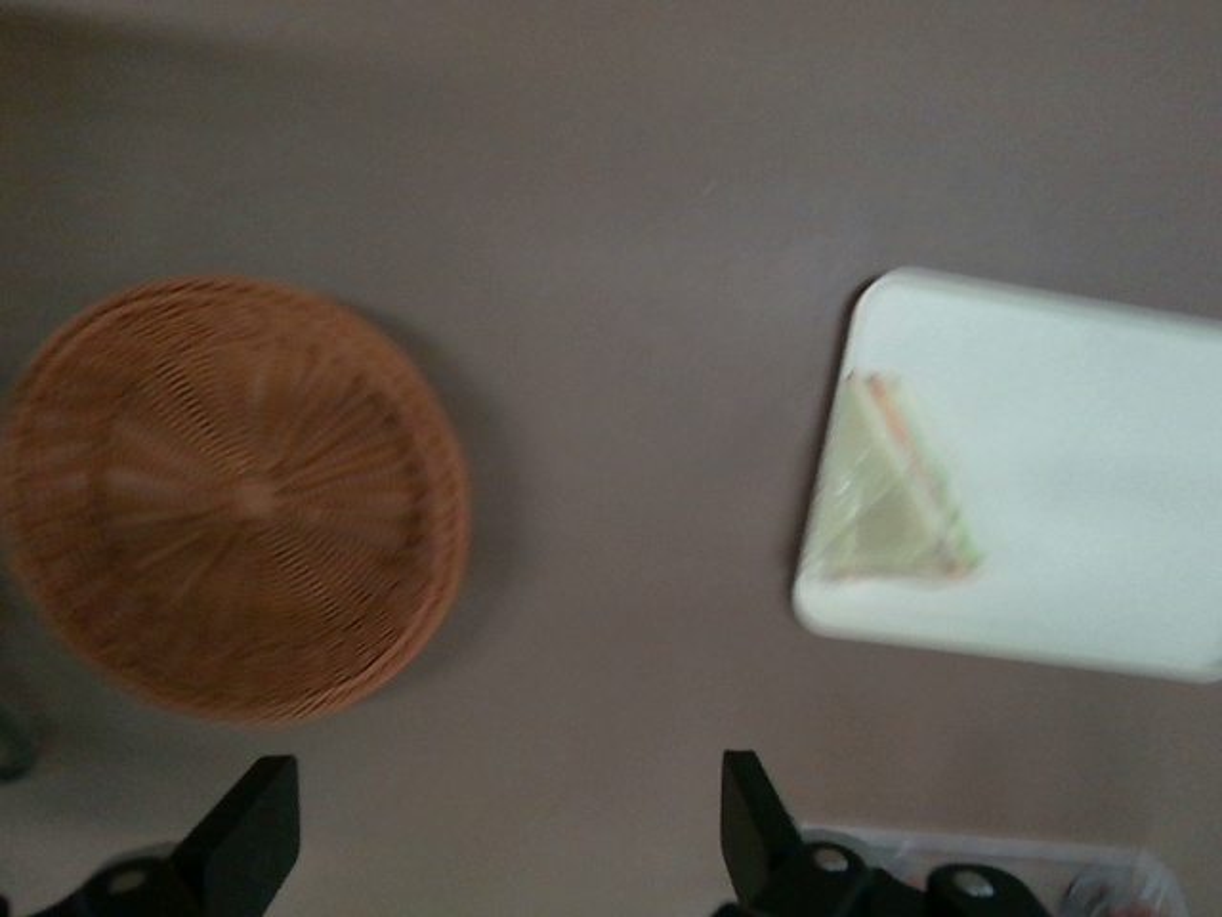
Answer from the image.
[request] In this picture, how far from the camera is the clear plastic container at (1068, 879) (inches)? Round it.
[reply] roughly 24 inches
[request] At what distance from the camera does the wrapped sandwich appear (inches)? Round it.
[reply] roughly 22 inches
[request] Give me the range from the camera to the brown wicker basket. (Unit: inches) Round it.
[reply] roughly 20 inches
